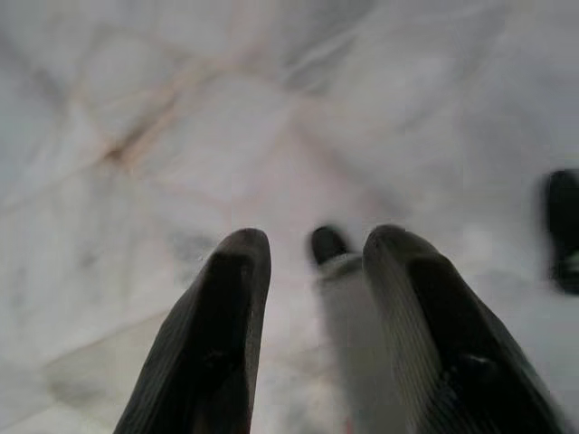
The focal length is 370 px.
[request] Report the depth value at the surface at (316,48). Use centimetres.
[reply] 68.6 centimetres
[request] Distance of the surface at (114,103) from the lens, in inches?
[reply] 31.4 inches
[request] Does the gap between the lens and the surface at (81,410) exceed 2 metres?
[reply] Nope
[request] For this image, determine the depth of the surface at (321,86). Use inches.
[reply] 26.7 inches
